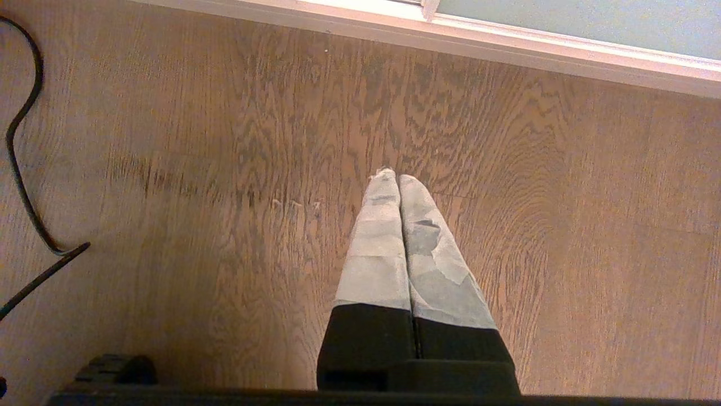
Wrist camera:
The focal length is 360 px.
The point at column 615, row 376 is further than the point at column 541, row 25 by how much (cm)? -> roughly 13.7 cm
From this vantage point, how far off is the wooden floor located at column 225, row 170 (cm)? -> roughly 55.8 cm
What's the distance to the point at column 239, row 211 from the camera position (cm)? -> roughly 56.1 cm
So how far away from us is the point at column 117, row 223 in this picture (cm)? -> roughly 55.7 cm
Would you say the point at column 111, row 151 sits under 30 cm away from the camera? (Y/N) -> N
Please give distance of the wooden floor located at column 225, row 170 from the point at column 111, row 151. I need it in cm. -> roughly 17.4 cm
